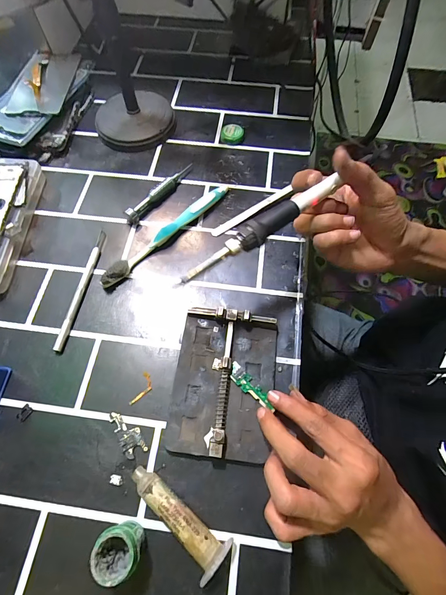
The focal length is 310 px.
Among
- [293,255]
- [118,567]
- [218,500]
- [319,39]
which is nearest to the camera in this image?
[118,567]

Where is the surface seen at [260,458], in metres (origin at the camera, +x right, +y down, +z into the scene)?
(0.030, 0.131, 0.249)

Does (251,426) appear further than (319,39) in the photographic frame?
No

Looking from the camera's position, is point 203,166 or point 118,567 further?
point 203,166

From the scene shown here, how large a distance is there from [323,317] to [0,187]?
512mm

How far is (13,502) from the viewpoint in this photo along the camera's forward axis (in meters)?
0.243

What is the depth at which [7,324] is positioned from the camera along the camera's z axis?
1.007 ft

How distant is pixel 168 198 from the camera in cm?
37.3

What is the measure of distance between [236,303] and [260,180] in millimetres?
172

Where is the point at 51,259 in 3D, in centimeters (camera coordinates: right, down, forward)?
(-19.0, -4.3, 34.0)

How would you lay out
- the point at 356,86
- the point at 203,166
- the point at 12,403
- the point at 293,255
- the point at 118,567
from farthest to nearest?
1. the point at 356,86
2. the point at 203,166
3. the point at 293,255
4. the point at 12,403
5. the point at 118,567

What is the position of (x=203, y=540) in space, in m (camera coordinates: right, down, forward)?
(-0.014, 0.172, 0.216)

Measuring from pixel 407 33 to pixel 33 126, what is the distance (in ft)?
1.482

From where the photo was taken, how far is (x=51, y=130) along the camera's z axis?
0.415 metres

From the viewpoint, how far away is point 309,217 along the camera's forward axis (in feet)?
0.882

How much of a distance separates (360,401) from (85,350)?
0.324m

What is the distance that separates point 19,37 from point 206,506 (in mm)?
642

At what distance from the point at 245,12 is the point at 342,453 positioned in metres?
0.589

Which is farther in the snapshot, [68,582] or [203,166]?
[203,166]

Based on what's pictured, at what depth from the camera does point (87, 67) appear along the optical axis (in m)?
0.439

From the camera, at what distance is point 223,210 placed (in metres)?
0.365

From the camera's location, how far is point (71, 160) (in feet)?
1.316

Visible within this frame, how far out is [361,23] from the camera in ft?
2.339
